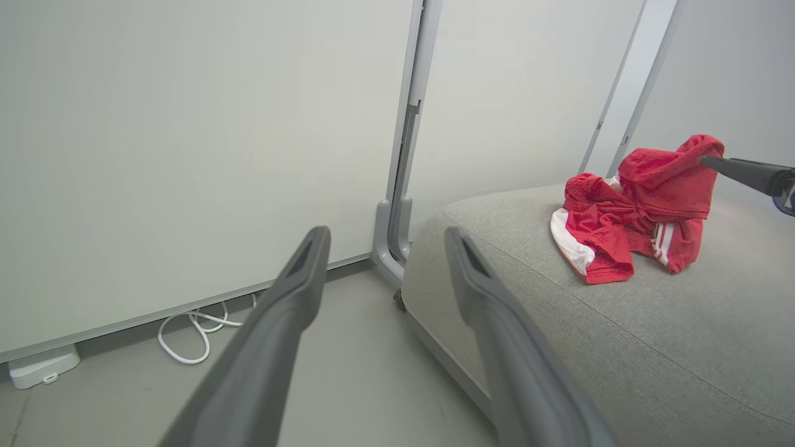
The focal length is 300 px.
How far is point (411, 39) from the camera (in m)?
0.660
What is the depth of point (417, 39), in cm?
67.1
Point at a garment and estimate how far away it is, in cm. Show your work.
Pixel: (636, 213)
Endpoints: (629, 155), (653, 257)
Size in pixels = sqrt((653 - 629)**2 + (257 - 155)**2) = 105 px
Physical size ~ 14.9 cm
Depth = focal length * physical size / size in pixels = 300 * 14.9 / 105 = 42.6 cm
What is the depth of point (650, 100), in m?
1.226
